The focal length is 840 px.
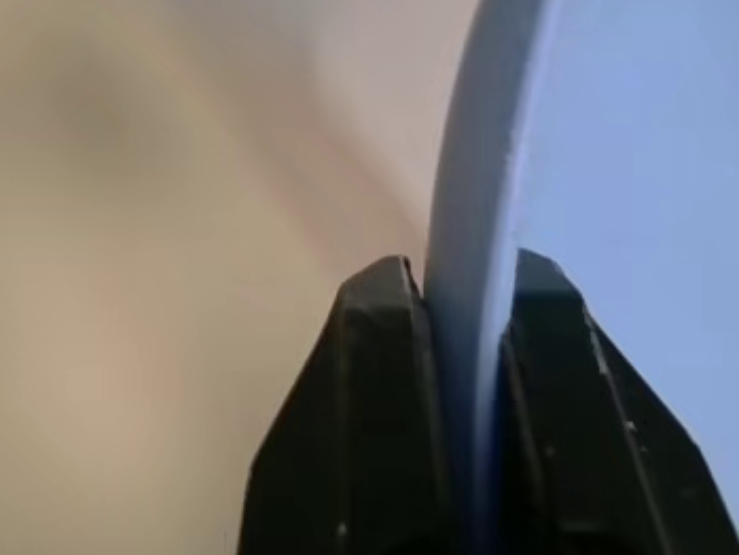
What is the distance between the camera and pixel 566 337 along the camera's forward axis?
0.07 meters

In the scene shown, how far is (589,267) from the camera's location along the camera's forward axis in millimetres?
127

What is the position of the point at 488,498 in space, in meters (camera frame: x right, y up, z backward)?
(0.010, -0.018, -0.071)

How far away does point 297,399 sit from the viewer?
69 millimetres

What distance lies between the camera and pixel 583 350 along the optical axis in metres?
0.07

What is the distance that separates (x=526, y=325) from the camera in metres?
0.07

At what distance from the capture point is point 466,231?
0.07m

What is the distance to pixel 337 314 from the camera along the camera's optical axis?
7.5cm

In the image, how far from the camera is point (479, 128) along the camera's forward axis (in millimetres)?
76

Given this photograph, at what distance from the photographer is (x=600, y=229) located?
0.13 metres

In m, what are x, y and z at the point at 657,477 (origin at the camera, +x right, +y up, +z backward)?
(0.022, -0.015, -0.065)

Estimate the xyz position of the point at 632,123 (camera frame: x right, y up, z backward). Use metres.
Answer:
(0.042, 0.025, -0.134)
